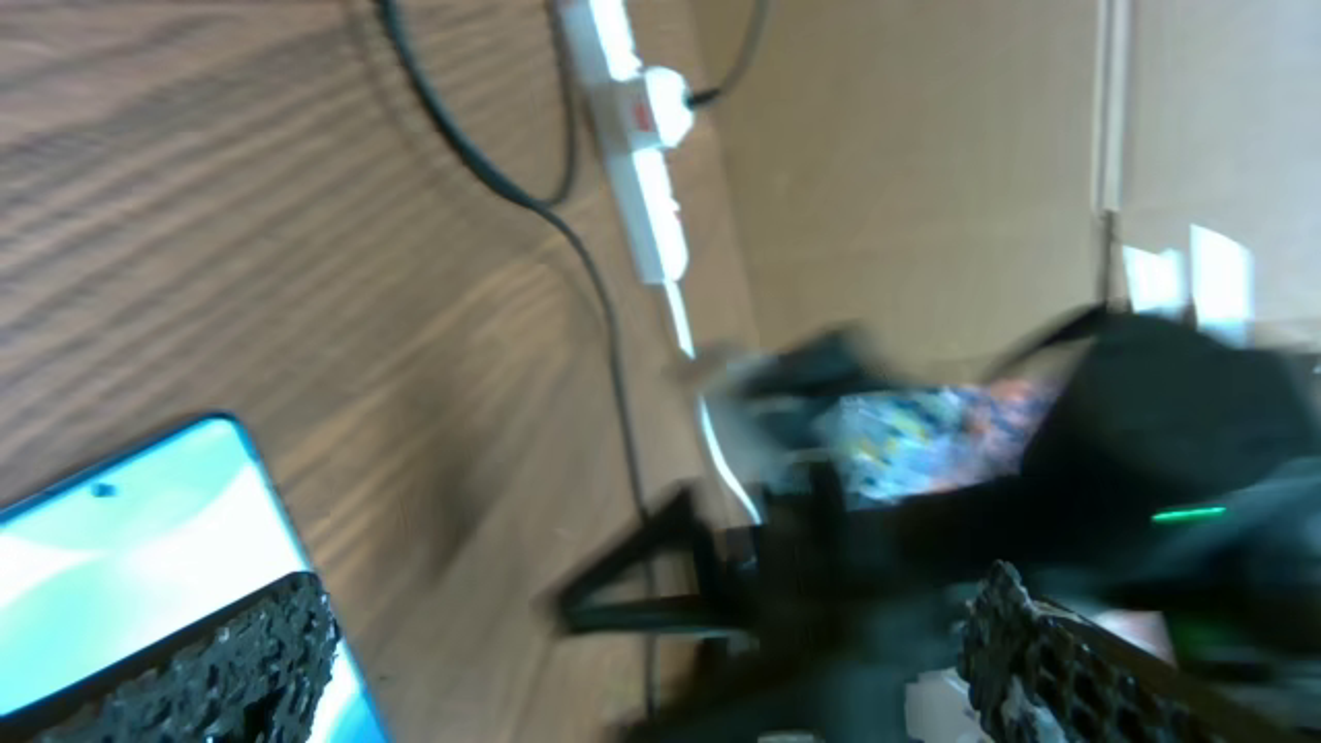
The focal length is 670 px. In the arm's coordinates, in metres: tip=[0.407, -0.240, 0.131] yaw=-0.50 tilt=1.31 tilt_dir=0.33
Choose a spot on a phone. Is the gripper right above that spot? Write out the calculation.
Phone: pixel (145, 543)
Spot straight below the gripper: (57, 601)
Error right in the image: about 0.014 m
Error up in the image: about 0.013 m
Image right, in the arm's axes = (cos(yaw), sin(yaw)) = (cos(-0.50), sin(-0.50)) = (0.878, -0.479)
Image up, in the arm's axes = (-sin(yaw), cos(yaw)) = (0.479, 0.878)
Move = error right * image right + error up * image up = 0.014 * (0.878, -0.479) + 0.013 * (0.479, 0.878) = (0.019, 0.005) m
Target = tip + move = (0.407, -0.240) + (0.019, 0.005) = (0.426, -0.235) m
Distance to move = sqrt(0.019^2 + 0.005^2) = 0.01965 m
Lined up (within 0.02 m)? 0.01965 < 0.02, so yes
